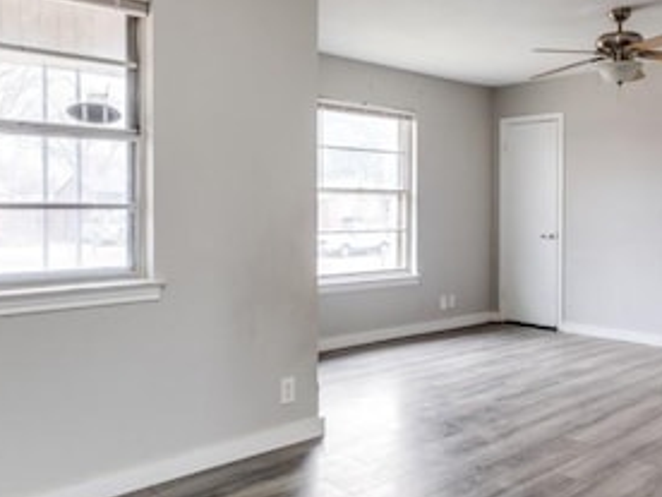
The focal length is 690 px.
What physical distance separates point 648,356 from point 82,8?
15.5ft

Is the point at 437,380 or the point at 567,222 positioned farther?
the point at 567,222

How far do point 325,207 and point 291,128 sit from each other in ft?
7.93

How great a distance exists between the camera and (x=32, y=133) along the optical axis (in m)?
2.83

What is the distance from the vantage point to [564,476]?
10.2 ft

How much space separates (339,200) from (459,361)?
1714mm

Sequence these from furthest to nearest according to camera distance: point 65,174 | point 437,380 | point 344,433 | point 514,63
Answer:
point 514,63 > point 437,380 > point 344,433 > point 65,174

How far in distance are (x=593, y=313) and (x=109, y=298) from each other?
4.75 meters

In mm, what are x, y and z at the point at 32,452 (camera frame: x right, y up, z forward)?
(-1132, -772, 2826)

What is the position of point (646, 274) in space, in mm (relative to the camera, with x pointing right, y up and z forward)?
(2778, -224, 5893)

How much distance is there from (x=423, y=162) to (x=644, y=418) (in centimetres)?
329

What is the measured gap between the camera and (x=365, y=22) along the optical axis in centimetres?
475

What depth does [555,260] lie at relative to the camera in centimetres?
659

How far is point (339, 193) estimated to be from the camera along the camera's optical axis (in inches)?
235

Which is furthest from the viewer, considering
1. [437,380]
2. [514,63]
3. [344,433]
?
[514,63]

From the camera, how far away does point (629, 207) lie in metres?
5.97

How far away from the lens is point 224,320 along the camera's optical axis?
333cm

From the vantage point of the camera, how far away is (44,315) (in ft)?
9.29

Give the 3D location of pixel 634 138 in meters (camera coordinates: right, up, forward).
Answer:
(2.70, 0.98, 5.88)

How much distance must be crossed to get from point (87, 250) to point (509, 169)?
195 inches

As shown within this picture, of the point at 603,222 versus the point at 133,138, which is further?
the point at 603,222

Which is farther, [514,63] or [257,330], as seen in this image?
[514,63]

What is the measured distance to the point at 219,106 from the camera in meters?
3.24
